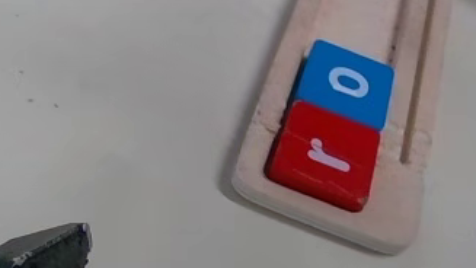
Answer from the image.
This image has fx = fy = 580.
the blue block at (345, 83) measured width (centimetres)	3.1
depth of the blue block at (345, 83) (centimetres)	19.6
